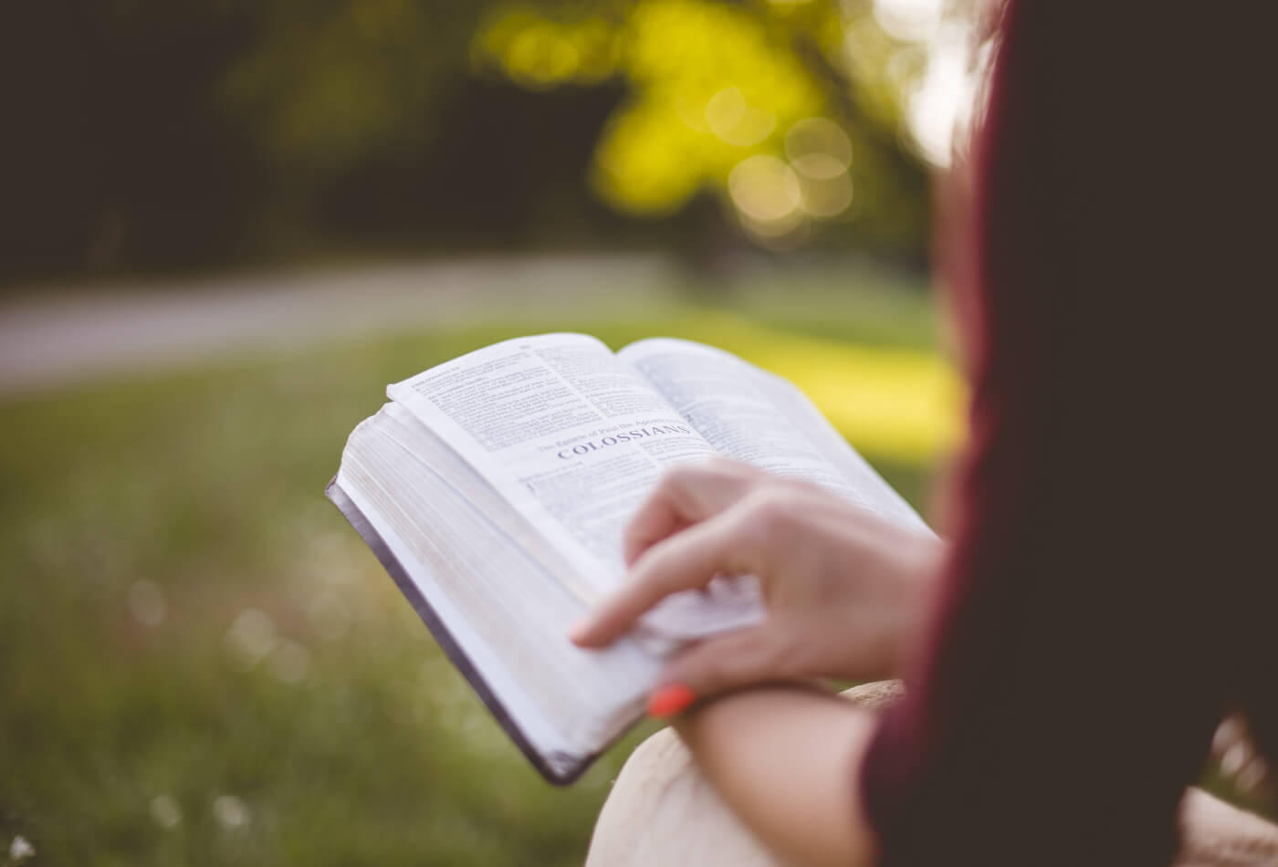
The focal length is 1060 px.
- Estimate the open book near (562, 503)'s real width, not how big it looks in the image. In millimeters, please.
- 231 millimeters
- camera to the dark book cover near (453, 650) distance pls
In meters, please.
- 0.505 meters
